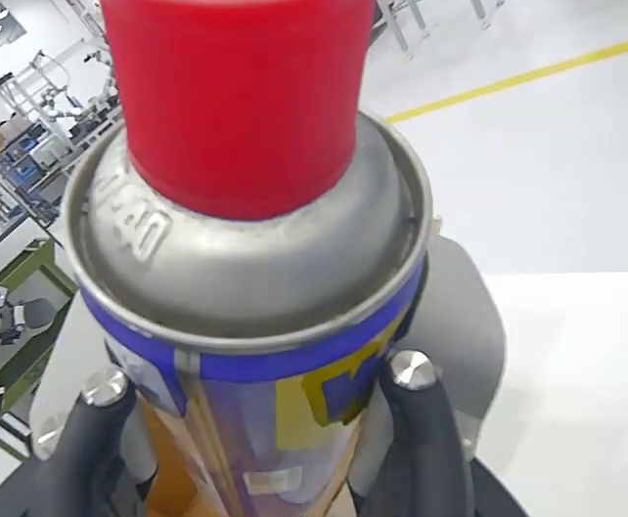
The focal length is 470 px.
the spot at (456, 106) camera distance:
239 centimeters.
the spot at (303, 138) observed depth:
6 centimeters.
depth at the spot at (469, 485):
7 centimeters.
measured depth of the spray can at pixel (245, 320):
7 centimeters.
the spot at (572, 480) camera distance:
39 centimeters.
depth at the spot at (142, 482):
9 centimeters.
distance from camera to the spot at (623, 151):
153 centimeters.
